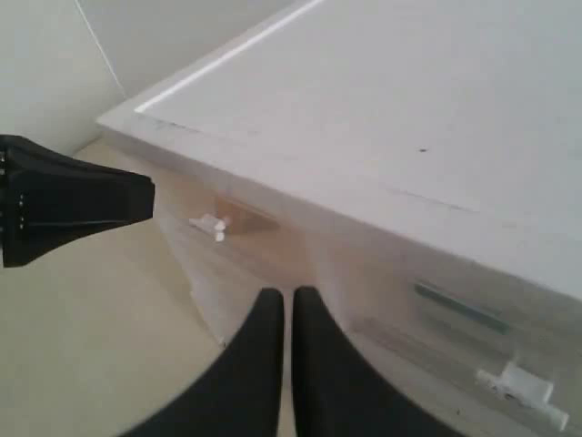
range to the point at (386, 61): 0.247 m
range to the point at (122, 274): 0.538 m
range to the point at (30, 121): 0.741 m
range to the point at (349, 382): 0.074 m
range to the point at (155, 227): 0.604 m
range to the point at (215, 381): 0.074 m
